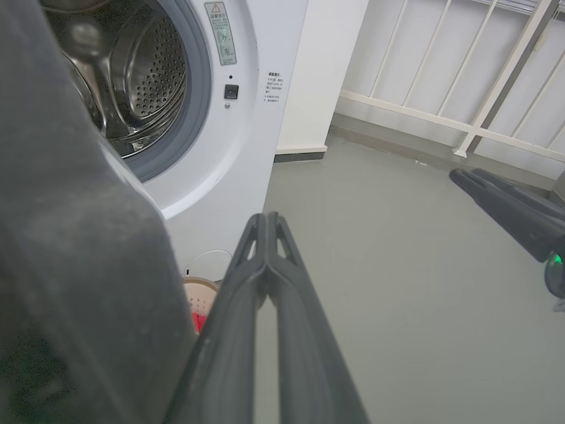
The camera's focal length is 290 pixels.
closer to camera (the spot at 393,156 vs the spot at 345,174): the spot at 345,174
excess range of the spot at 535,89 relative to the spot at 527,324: 0.5 metres
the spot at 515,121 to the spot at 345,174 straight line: 0.9 metres
